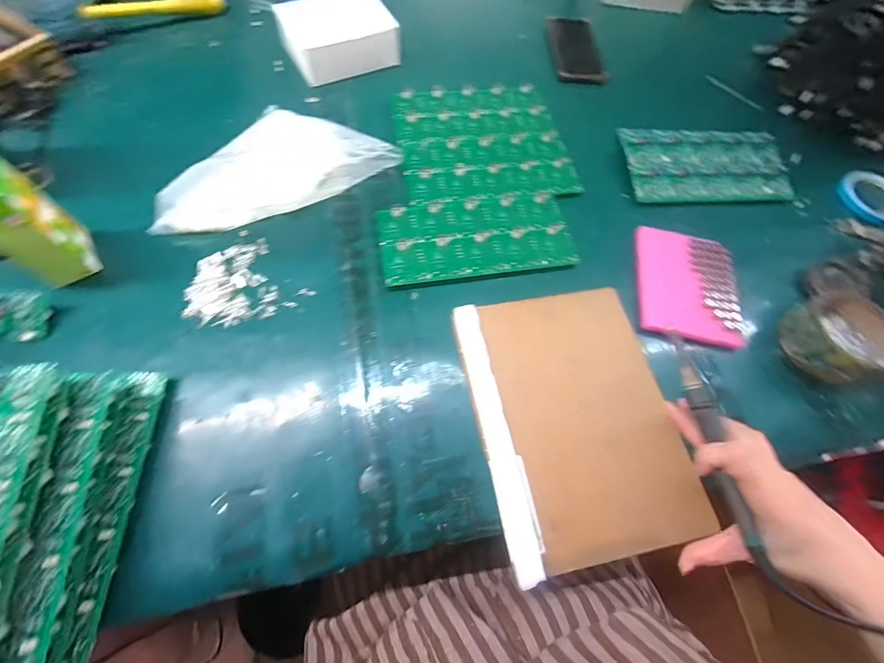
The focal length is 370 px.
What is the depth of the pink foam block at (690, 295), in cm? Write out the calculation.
Edges: (689, 235), (689, 341)
True size: about 12.3 cm
Apparent size = 341 - 235 = 106 px
Depth = focal length * true size / apparent size = 370 * 12.3 / 106 = 42.9 cm
